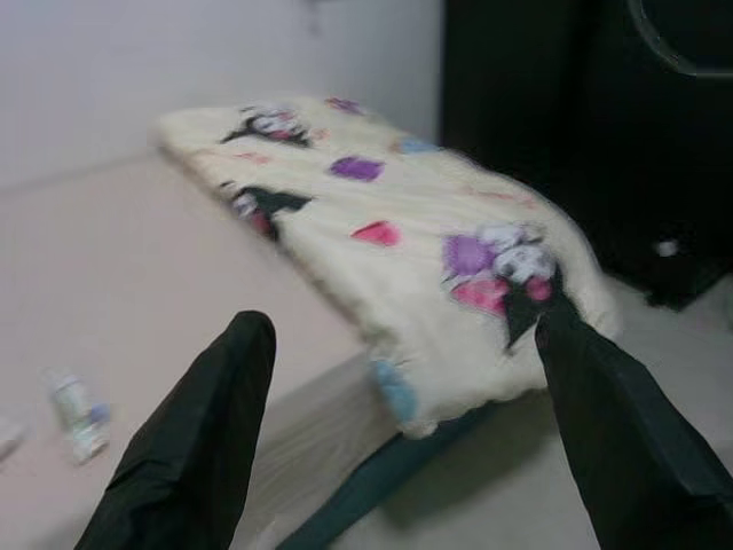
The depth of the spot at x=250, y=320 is 4 in.
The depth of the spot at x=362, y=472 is 30 in.
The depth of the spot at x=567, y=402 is 4 in.
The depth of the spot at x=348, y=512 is 32 in.
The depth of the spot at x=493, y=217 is 33 in.
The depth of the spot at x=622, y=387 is 3 in.
